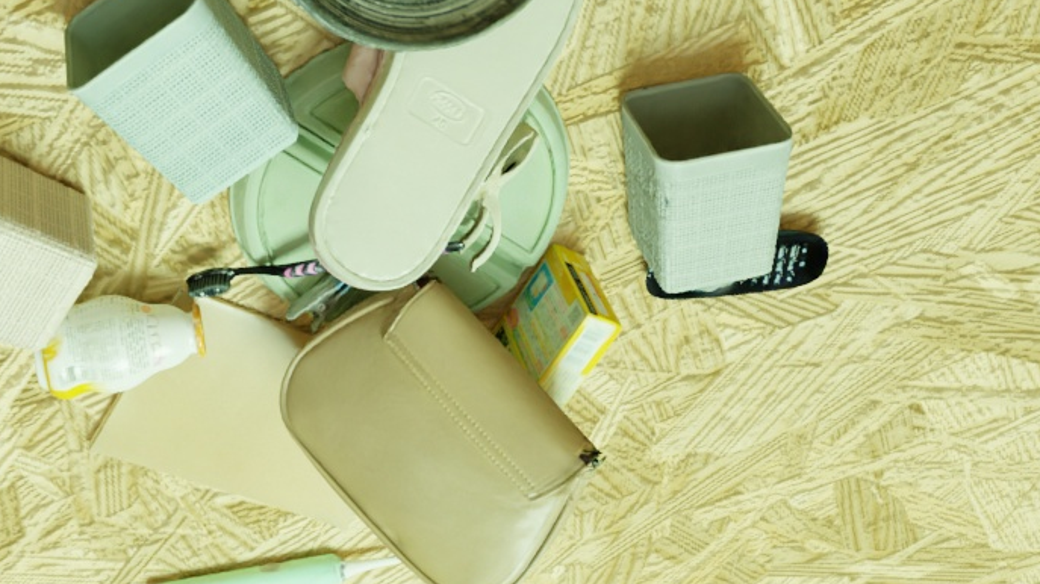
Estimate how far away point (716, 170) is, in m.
0.869
